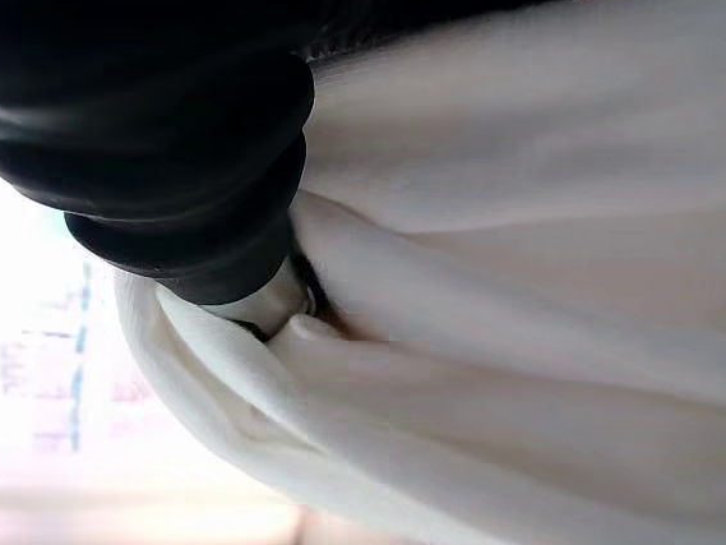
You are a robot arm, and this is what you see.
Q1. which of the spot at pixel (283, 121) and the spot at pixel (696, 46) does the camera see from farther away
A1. The spot at pixel (696, 46)

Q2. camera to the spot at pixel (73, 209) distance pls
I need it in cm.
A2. 5.5 cm

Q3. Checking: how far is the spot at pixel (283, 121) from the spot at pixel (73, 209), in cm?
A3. 3.3 cm

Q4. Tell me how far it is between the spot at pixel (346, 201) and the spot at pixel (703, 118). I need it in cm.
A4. 7.2 cm

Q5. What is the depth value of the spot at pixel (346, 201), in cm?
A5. 7.9 cm

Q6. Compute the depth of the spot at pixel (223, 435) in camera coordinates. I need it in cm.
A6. 8.3 cm

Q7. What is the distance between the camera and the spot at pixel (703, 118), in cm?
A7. 8.5 cm

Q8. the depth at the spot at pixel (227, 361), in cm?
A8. 8.0 cm

